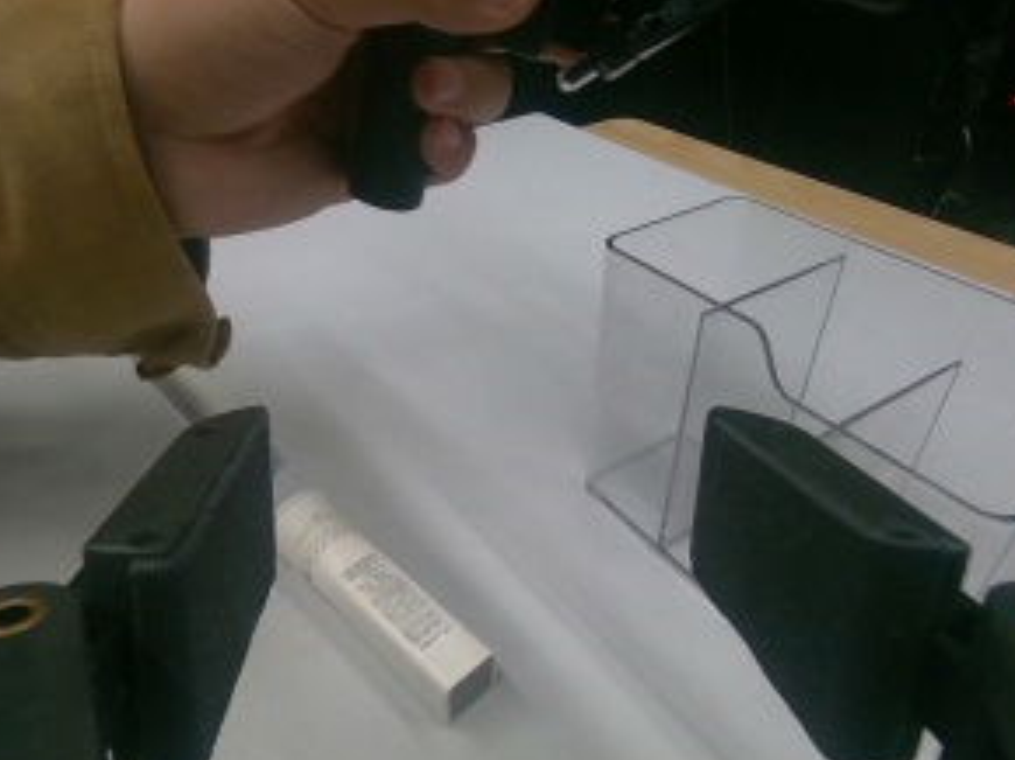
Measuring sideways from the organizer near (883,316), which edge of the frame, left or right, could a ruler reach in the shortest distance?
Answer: right
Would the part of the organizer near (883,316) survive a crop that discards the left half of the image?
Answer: yes
